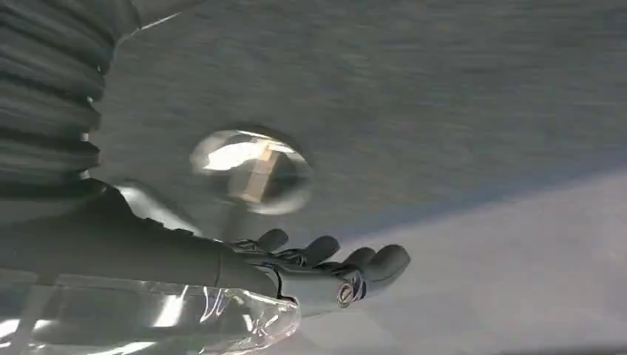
pixel [182, 217] distance from lens: 1.29 m
pixel [131, 178] distance from pixel [182, 217]: 0.24 m
pixel [131, 178] depth value: 1.16 m
